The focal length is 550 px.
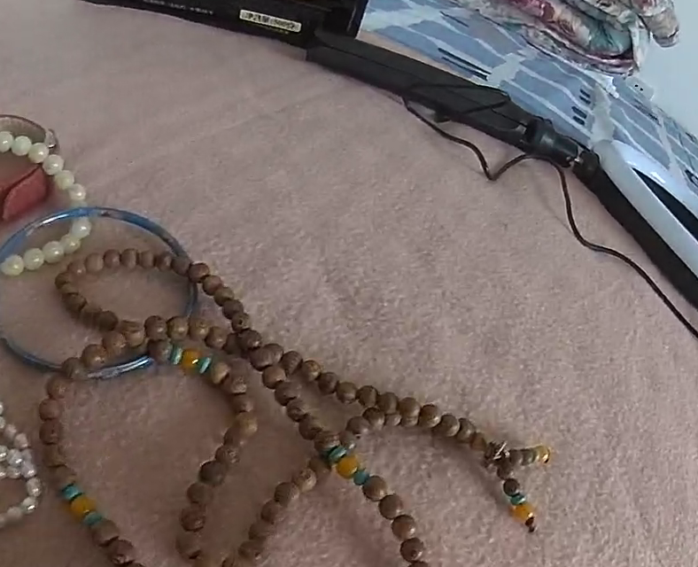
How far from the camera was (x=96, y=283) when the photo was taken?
0.166 m

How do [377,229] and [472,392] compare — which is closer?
[472,392]

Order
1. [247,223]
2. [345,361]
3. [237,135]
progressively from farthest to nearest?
[237,135], [247,223], [345,361]

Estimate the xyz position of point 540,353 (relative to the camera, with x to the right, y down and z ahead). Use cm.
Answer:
(8.1, 2.6, 22.0)

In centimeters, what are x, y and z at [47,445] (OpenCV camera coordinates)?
(-7.7, 3.8, 11.9)

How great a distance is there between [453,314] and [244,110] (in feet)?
0.527

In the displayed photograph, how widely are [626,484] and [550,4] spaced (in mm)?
977

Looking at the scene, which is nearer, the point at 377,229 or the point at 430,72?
the point at 377,229

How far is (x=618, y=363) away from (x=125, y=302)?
219 millimetres

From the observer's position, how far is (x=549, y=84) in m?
0.710

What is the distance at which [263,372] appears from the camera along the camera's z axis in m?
0.159

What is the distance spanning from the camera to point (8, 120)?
0.200 meters

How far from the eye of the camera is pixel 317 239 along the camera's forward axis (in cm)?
21.9

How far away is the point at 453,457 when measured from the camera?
0.164m

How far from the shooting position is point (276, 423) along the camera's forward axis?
150 millimetres

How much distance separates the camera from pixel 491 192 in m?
0.315

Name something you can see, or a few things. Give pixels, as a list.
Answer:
- blue bangle (90, 293)
- wooden bead necklace (245, 422)

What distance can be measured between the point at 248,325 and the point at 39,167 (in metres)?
0.102
